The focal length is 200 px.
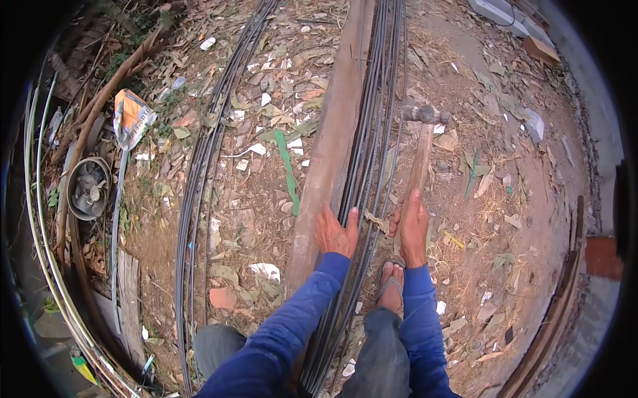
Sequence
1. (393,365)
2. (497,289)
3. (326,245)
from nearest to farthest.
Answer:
(393,365), (326,245), (497,289)

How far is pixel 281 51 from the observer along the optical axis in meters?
0.654

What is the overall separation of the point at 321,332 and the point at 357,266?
260mm

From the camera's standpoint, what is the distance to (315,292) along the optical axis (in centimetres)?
38.8

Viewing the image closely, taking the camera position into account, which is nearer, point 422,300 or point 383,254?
point 422,300

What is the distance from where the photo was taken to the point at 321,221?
1.635ft

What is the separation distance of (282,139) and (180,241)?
56.1cm

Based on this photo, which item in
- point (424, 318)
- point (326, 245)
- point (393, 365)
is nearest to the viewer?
point (393, 365)

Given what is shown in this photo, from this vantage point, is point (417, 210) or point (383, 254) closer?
point (417, 210)

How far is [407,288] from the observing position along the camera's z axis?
0.371 meters

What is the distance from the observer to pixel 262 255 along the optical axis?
2.205 ft

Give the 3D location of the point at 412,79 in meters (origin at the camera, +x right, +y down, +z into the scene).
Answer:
(0.366, -0.505, 0.601)

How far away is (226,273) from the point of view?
0.683 m

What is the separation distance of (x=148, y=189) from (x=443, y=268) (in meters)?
1.243

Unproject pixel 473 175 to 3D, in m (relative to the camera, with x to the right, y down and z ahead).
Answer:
(0.578, -0.128, 0.583)

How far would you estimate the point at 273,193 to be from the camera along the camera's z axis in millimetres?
677

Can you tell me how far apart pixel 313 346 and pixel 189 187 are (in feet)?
2.445

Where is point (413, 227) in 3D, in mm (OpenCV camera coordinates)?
(181, 31, 354)

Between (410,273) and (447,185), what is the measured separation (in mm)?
411

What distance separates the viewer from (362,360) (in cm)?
30.5

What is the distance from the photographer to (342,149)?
0.573m

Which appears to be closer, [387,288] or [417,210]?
[417,210]

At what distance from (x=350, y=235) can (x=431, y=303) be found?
23.3 centimetres
